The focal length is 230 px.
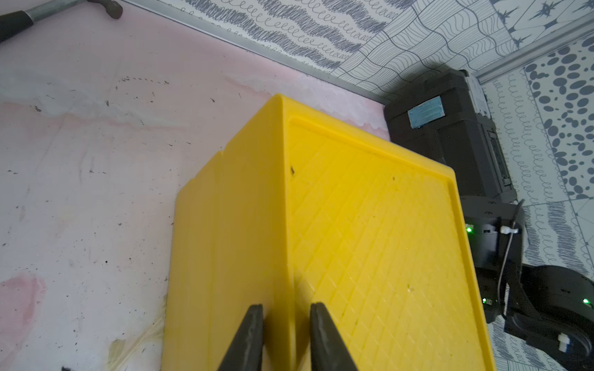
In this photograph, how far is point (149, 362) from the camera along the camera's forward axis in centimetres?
22.3

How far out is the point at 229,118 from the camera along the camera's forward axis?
348mm

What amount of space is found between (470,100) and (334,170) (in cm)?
57.1

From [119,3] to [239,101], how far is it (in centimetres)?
18.4

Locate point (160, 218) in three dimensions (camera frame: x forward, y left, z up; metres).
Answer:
(0.260, 0.157, -0.036)

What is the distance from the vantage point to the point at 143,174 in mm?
260

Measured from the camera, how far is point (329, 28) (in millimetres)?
416

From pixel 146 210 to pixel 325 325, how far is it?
250mm

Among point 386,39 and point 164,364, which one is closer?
point 164,364

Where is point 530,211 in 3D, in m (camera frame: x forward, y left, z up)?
(0.621, -0.597, -0.062)

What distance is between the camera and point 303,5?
1.207ft

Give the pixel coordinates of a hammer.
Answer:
(30,18)

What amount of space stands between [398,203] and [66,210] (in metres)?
0.295

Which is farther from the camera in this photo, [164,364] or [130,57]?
[130,57]

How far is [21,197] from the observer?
0.647ft

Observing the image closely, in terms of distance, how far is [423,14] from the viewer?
42.4 centimetres

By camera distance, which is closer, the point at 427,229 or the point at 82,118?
the point at 427,229

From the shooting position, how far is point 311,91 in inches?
19.33
